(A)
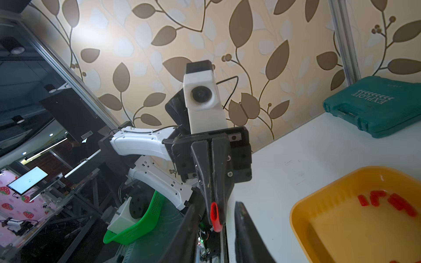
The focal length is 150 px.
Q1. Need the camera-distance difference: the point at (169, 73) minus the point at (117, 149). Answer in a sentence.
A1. The point at (169, 73) sits 8 inches further back.

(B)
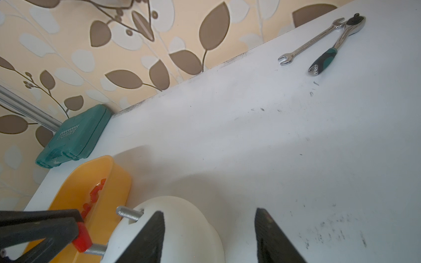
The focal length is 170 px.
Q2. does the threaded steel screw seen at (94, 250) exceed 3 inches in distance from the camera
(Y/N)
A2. Y.

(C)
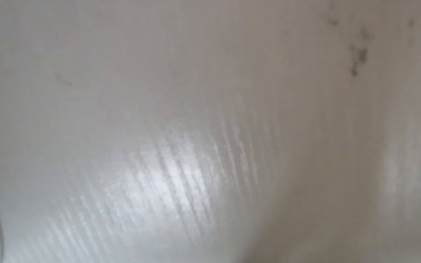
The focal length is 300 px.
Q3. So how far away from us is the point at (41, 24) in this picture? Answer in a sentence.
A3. It's 3 inches away.

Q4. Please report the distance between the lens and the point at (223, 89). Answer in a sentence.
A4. It's 3 inches away.

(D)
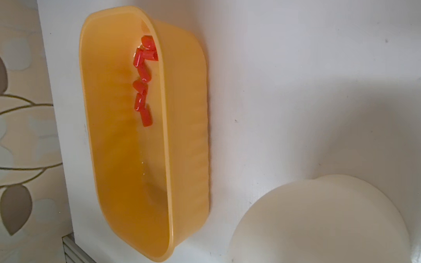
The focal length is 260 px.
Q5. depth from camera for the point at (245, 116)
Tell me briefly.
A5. 10 inches from the camera.

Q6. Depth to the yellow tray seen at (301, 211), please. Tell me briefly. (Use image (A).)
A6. Around 14 inches.

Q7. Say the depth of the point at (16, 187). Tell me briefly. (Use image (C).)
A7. 4 inches, roughly.

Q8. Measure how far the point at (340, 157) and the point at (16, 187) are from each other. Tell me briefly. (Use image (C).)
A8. 4 inches

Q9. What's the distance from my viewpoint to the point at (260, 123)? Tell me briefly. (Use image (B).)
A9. 12 inches.

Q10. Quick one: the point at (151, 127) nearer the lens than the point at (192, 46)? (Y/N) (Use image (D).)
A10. N.

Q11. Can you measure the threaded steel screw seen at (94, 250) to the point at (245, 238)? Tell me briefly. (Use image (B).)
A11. Around 7 inches.

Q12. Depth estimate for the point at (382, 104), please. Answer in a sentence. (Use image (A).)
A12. Its depth is about 17 inches.

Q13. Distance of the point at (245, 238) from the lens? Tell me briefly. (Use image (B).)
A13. Estimated at 9 inches.

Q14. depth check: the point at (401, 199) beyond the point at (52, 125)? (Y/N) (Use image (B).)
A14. N.

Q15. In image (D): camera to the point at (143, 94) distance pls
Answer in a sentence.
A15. The depth is 15 inches.

